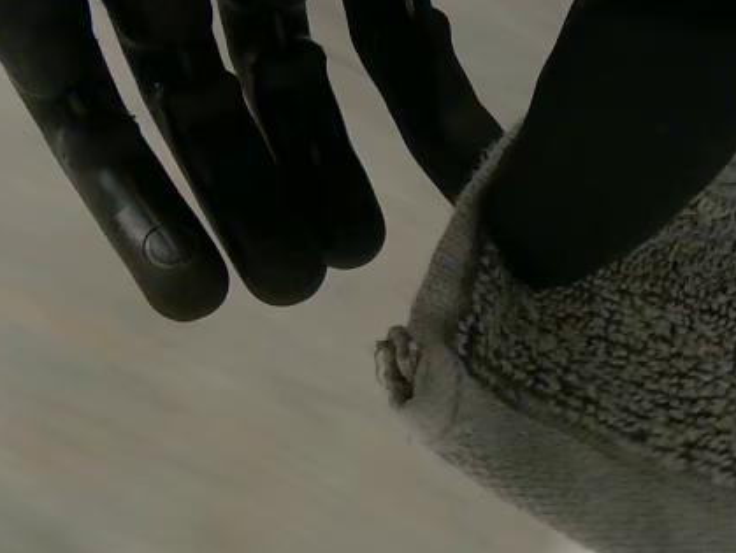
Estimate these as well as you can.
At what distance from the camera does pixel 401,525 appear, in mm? 543
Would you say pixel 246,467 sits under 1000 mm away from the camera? Yes
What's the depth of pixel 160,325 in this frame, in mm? 523
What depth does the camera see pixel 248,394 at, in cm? 53.1
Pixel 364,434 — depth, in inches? 21.5
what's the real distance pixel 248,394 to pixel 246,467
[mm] 57
